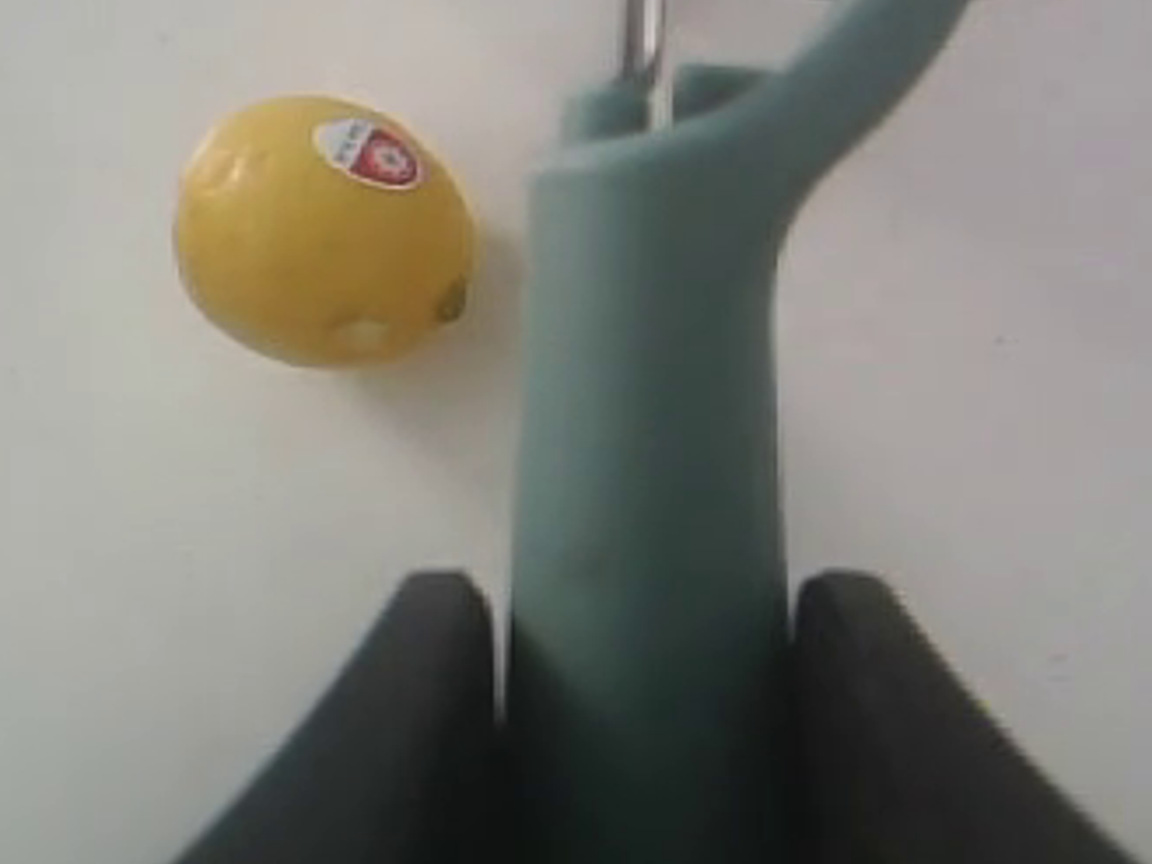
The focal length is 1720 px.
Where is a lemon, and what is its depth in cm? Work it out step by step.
Location: (327, 246)
Edges: (176, 232), (474, 232)
Size in pixels = 474 - 176 = 298 px
Physical size ≈ 6.0 cm
Depth = focal length · physical size / size in pixels = 1720 · 6.0 / 298 = 34.6 cm
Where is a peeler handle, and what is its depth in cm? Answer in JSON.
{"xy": [684, 536], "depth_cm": 11.1}
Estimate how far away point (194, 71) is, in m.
0.420
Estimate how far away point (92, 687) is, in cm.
37.9
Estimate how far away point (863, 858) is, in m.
0.083
